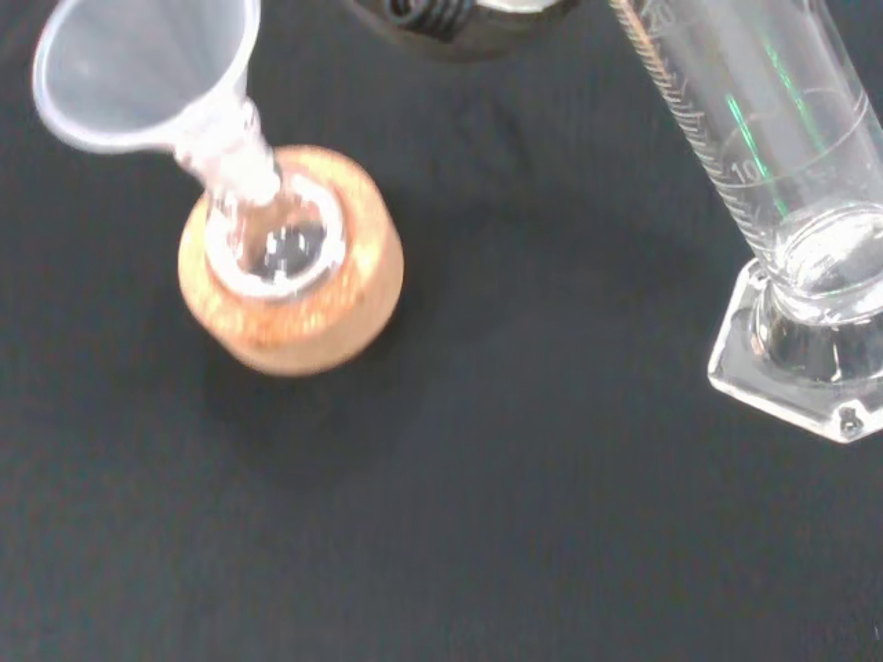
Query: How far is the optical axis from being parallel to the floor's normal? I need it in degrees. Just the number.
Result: 25
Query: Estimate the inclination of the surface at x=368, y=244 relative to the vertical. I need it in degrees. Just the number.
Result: 66
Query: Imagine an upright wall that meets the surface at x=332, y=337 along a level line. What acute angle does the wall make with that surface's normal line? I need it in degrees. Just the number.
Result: 84
